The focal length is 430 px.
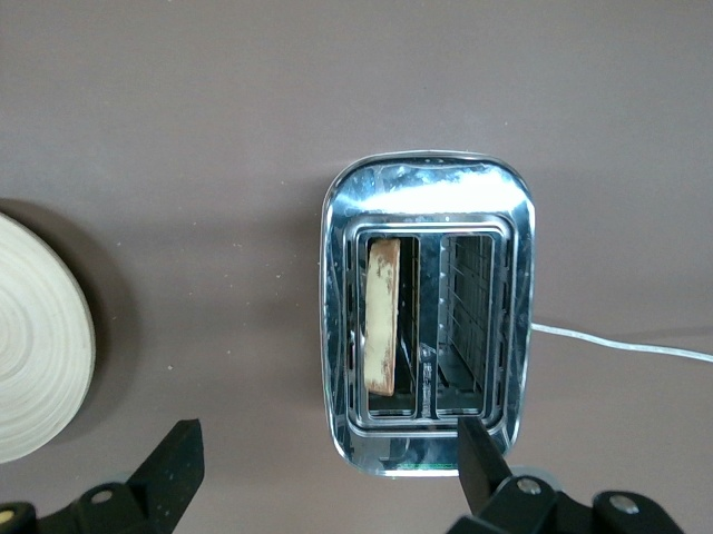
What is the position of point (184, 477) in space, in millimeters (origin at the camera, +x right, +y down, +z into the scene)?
(-55, 65, 133)

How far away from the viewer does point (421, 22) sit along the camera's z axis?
0.439 meters

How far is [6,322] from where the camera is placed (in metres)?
0.464

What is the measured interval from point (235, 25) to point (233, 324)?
0.322 metres

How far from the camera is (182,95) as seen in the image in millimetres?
452

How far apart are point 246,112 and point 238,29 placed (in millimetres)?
83

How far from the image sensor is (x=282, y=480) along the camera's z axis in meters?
0.540

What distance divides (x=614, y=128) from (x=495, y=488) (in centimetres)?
46.9

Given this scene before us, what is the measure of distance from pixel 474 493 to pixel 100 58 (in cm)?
52.5

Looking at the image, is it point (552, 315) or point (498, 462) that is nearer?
point (498, 462)

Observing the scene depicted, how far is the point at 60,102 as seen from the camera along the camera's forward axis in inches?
17.85

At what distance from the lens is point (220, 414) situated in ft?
1.715

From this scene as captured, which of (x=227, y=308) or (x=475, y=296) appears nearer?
(x=475, y=296)

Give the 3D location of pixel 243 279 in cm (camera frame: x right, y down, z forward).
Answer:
(-13.2, 1.3, 49.0)

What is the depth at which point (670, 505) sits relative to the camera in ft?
1.793

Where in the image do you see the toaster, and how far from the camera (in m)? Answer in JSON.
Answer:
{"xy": [429, 195], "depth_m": 0.291}

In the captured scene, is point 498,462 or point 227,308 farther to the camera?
point 227,308

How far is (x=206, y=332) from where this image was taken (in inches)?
19.79
